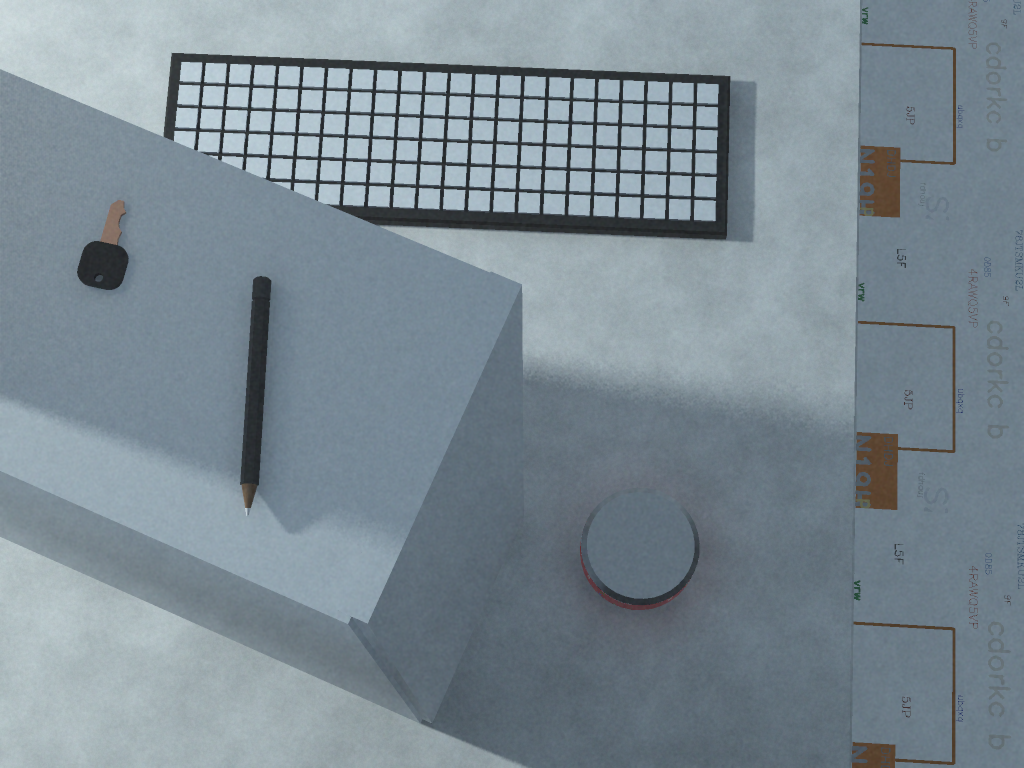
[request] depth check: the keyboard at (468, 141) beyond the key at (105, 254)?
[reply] yes
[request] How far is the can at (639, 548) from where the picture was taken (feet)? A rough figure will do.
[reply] 4 feet
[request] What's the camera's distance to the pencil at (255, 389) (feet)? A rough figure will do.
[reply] 3 feet
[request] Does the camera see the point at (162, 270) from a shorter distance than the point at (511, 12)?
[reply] yes
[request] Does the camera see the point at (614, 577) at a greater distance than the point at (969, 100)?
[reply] no
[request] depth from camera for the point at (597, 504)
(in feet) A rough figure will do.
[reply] 5 feet
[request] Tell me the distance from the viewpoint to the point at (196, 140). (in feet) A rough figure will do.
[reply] 5 feet
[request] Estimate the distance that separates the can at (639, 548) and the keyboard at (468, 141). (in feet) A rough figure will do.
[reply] 1 foot
